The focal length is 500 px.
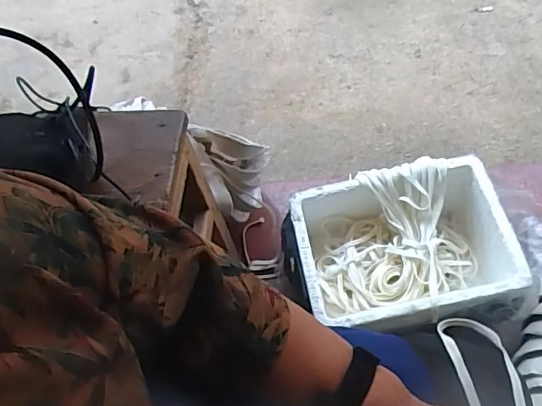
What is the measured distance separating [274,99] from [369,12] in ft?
1.383

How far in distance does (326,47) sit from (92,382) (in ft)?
4.043

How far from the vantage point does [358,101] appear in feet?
3.961

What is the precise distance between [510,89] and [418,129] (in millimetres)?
272

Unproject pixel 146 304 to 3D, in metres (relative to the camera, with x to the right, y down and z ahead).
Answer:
(-0.077, 0.064, 0.314)

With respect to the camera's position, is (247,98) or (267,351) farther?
(247,98)

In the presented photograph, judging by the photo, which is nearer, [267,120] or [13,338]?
[13,338]

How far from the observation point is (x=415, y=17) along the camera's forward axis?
1.373 meters

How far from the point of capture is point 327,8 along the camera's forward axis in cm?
144.3

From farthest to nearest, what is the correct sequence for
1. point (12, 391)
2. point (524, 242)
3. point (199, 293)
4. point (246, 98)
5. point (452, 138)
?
point (246, 98) → point (452, 138) → point (524, 242) → point (199, 293) → point (12, 391)

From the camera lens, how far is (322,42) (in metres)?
1.358

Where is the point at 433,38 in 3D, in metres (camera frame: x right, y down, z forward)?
(0.437, -0.440, 1.324)

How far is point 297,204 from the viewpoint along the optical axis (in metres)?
0.856

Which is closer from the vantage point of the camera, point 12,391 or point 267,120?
point 12,391

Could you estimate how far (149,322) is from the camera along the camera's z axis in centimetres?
31.7

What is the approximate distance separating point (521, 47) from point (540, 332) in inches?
33.22

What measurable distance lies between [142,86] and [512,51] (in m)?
0.965

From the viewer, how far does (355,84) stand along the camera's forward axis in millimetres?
1242

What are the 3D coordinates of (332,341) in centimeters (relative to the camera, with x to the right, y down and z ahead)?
(4.8, 10.8, 37.6)

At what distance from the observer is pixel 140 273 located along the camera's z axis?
0.314 meters

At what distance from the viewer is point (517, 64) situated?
1231 millimetres

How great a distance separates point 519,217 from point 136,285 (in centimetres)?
79.7

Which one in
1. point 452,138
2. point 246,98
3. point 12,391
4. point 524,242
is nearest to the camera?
point 12,391
